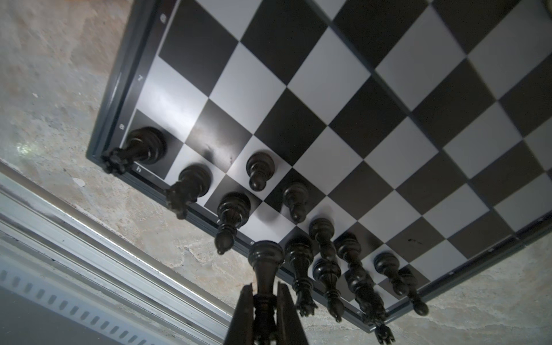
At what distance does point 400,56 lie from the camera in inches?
3.39

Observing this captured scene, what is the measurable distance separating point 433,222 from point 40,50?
0.250 metres

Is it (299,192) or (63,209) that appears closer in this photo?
(299,192)

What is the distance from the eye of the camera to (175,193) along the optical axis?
8.7 centimetres

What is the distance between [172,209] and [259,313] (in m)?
0.057

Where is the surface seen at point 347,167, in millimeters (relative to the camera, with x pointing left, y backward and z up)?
(-46, -109, 9)

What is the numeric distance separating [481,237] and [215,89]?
7.22 inches

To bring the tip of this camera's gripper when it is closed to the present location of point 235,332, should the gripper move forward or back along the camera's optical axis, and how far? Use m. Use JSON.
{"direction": "back", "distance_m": 0.029}

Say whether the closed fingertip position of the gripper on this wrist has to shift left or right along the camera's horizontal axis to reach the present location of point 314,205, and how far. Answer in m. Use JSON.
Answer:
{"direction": "right", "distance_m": 0.031}

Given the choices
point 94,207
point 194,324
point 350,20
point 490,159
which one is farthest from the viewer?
point 194,324

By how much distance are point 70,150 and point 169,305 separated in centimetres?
15.4

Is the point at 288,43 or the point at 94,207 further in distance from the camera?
the point at 94,207

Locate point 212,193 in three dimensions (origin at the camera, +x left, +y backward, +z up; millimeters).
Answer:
(33, -120, -5)

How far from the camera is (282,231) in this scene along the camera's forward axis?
130 millimetres

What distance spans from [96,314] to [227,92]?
25.3cm

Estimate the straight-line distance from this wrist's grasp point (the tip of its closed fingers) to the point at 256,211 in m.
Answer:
0.046

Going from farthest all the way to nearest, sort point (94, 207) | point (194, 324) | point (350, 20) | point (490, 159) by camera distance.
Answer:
point (194, 324)
point (94, 207)
point (490, 159)
point (350, 20)

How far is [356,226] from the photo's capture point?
12.6 centimetres

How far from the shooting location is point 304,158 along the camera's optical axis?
108 millimetres

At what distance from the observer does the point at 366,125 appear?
3.89 inches

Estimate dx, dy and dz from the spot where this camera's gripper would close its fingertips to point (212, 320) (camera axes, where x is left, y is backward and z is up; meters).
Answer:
(0.056, -0.112, -0.083)

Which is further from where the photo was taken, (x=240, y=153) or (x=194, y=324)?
(x=194, y=324)

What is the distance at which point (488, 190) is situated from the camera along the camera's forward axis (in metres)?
0.111

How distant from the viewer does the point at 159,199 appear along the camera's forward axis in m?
0.121

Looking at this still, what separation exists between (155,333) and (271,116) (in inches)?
9.75

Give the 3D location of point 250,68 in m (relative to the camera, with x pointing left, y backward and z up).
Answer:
(0.007, -0.090, 0.051)

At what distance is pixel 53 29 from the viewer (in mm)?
104
